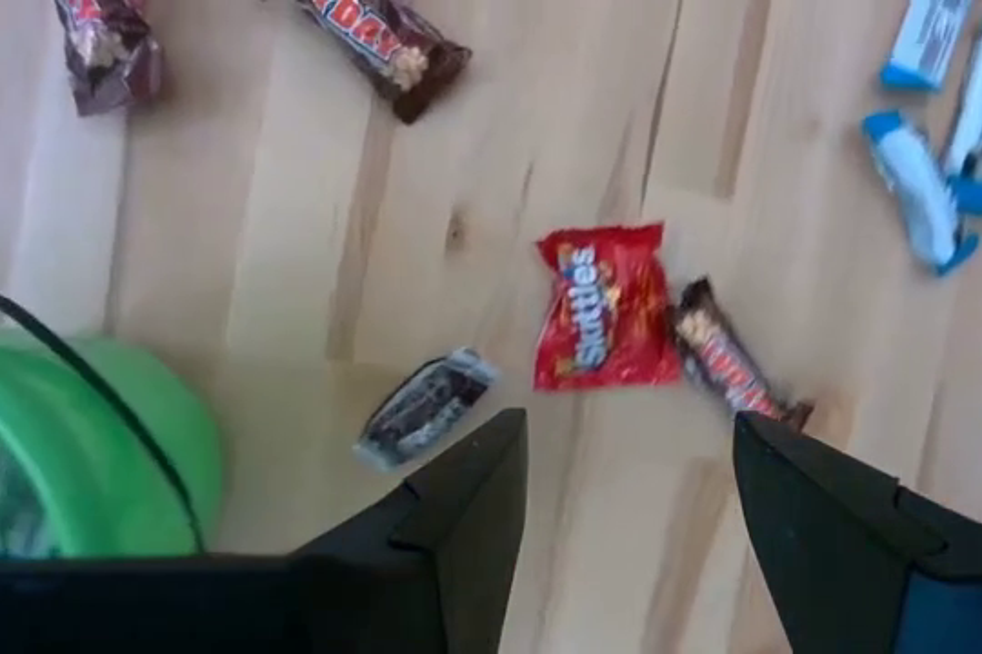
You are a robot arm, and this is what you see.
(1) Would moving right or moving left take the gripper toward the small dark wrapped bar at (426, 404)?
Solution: left
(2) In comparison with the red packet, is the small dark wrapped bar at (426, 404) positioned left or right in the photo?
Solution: left
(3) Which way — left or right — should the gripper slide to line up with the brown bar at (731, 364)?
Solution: right
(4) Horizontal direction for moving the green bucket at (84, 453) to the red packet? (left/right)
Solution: right
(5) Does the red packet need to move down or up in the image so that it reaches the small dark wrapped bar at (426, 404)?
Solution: down
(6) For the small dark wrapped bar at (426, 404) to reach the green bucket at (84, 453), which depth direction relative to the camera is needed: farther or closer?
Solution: closer
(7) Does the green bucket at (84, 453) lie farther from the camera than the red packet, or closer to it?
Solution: closer
